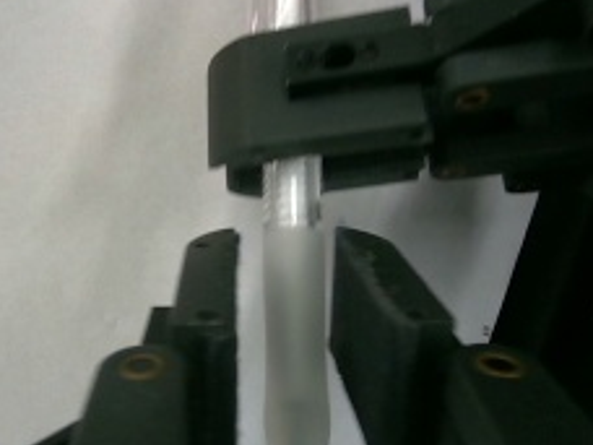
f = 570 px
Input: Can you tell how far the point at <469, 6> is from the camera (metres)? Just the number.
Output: 0.093
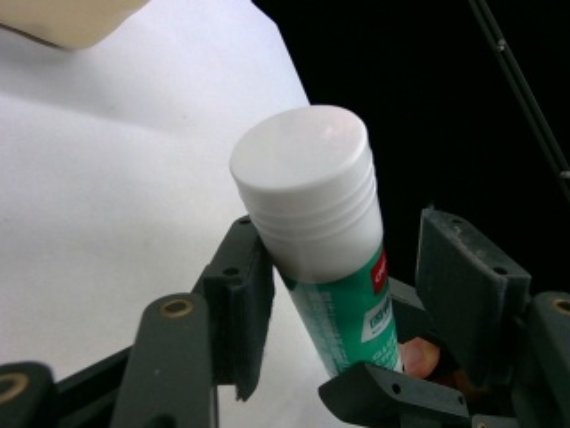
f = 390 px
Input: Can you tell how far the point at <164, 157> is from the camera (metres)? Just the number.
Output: 0.234
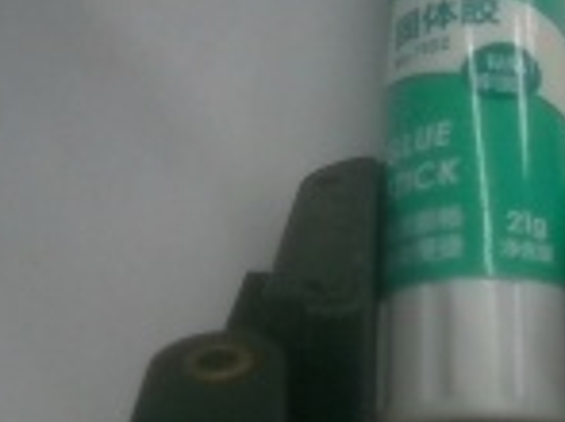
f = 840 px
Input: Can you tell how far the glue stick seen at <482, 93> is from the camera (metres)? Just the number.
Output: 0.080
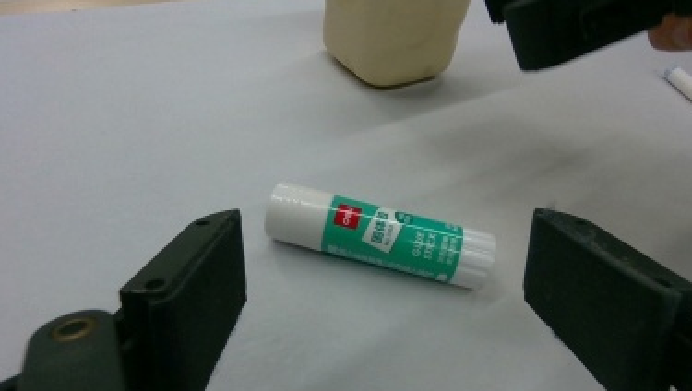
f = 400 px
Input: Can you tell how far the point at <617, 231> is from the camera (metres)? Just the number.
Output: 0.214
